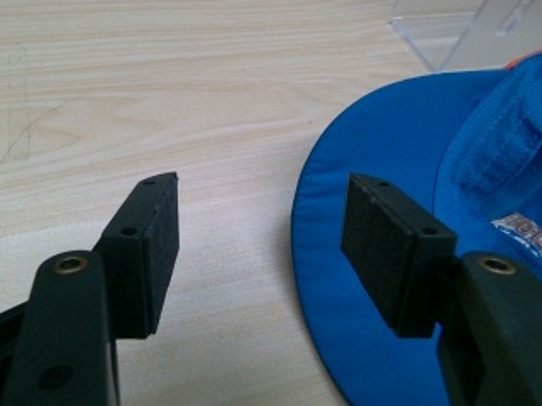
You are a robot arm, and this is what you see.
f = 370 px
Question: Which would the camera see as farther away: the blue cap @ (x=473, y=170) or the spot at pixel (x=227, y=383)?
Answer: the blue cap @ (x=473, y=170)

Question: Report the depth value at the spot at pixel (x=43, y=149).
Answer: approx. 16.7 cm

